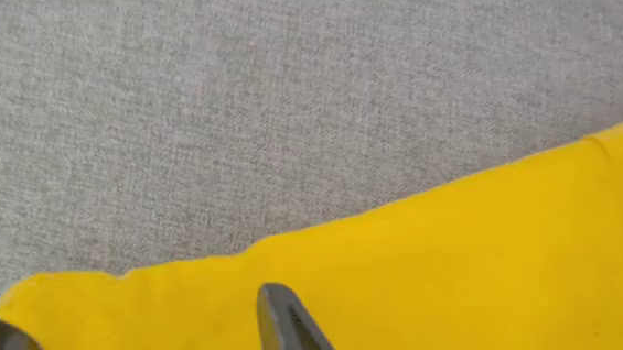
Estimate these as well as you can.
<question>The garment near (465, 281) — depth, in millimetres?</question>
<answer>Its depth is about 132 mm.</answer>
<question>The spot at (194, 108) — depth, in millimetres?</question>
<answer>Its depth is about 134 mm.</answer>
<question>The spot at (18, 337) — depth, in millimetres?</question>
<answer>Its depth is about 78 mm.</answer>
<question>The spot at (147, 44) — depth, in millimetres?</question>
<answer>Its depth is about 134 mm.</answer>
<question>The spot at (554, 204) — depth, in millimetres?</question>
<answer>Its depth is about 143 mm.</answer>
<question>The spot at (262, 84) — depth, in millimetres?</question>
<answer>Its depth is about 143 mm.</answer>
